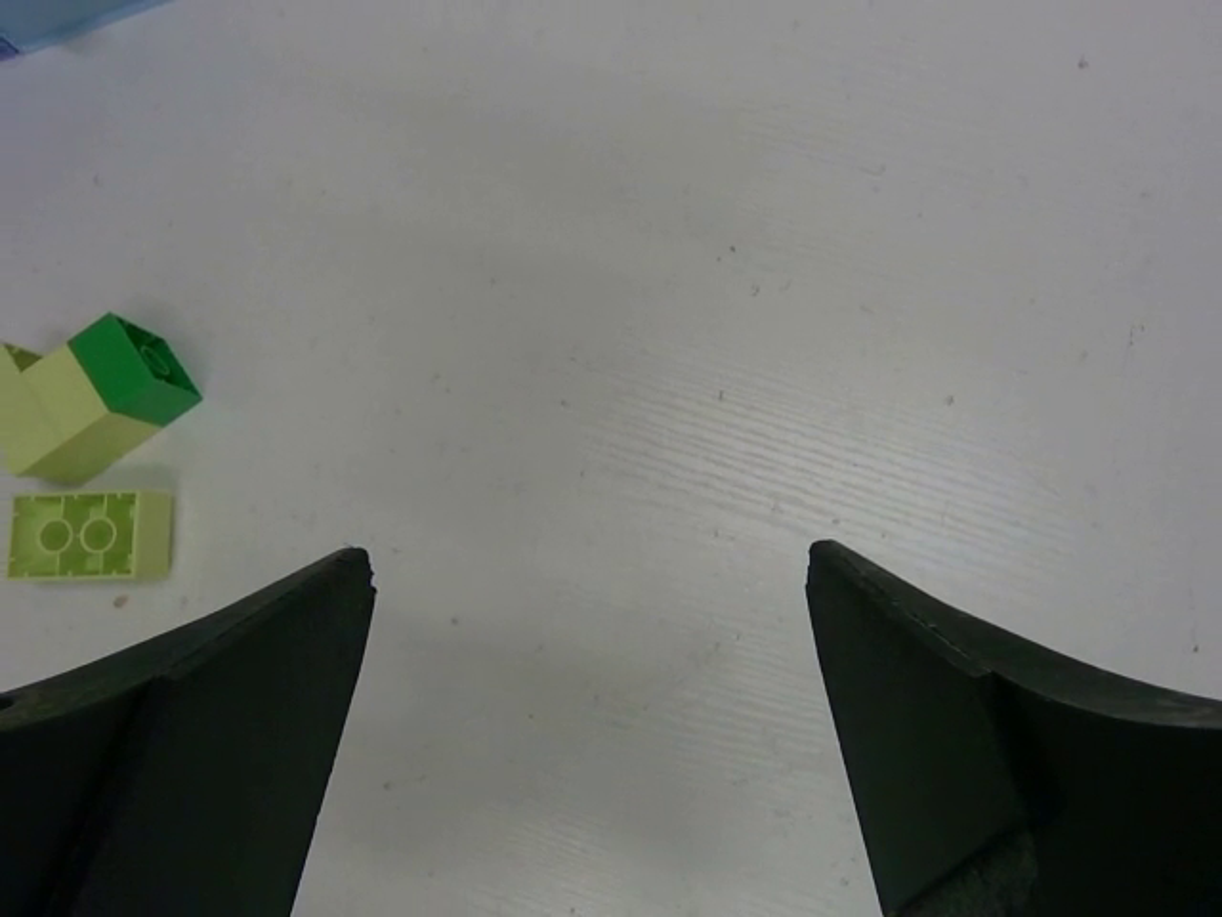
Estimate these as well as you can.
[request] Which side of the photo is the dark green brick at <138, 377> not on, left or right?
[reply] right
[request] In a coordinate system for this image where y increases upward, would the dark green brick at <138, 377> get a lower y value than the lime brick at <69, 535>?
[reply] no
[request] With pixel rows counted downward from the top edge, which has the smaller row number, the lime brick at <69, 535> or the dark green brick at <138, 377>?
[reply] the dark green brick
